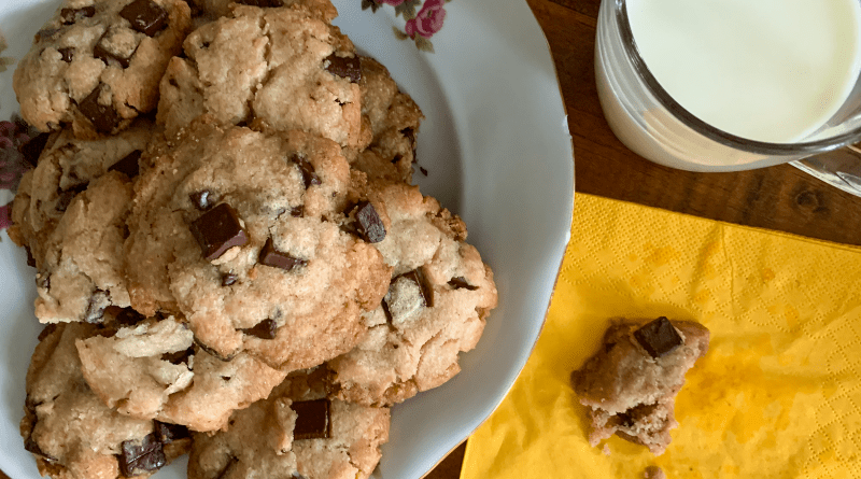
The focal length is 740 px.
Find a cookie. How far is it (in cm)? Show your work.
Position in the image: (254, 245)
Opposite edges: (153, 164), (364, 329)
Apparent size = √((364 − 153)² + (329 − 164)²) = 268 px
True size ≈ 7.4 cm
Distance = focal length × true size / apparent size = 740 × 7.4 / 268 = 20.4 cm
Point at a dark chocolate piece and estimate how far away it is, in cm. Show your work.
Position in the image: (219, 231)
Opposite edges: (199, 243), (238, 219)
Apparent size = √((238 − 199)² + (243 − 219)²) = 46 px
True size ≈ 1.2 cm
Distance = focal length × true size / apparent size = 740 × 1.2 / 46 = 19.3 cm
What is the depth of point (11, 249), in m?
0.25
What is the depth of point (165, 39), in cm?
22.6
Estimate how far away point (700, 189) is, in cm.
27.0
